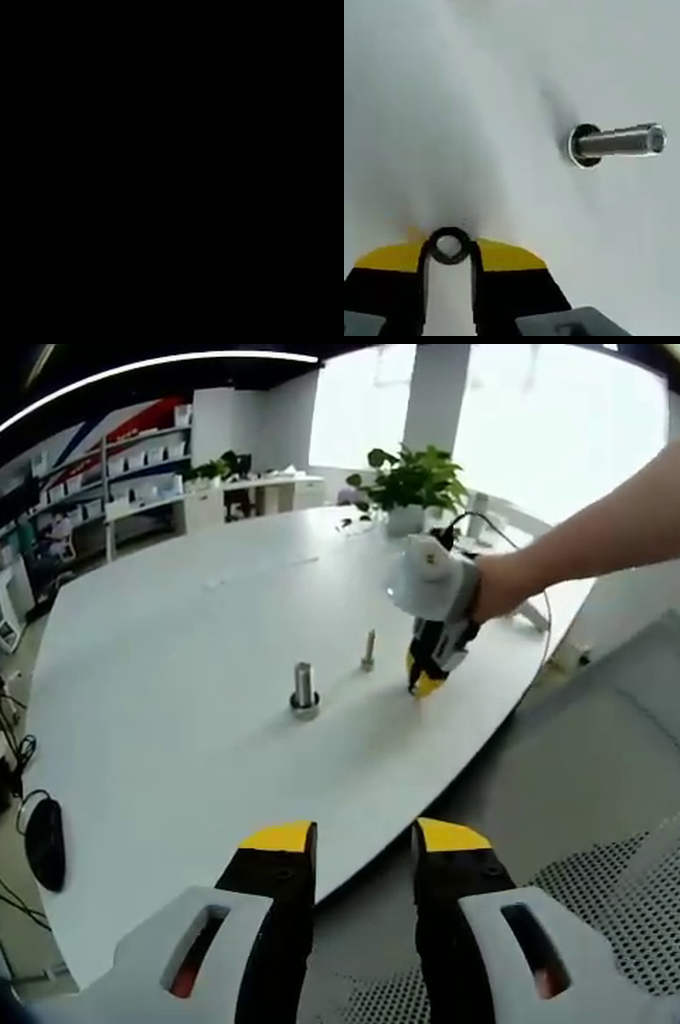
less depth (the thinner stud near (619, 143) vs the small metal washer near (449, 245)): thinner stud
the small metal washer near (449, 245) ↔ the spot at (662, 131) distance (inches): 4
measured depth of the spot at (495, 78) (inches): 5
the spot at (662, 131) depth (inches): 3
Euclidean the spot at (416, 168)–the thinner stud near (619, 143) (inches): 3
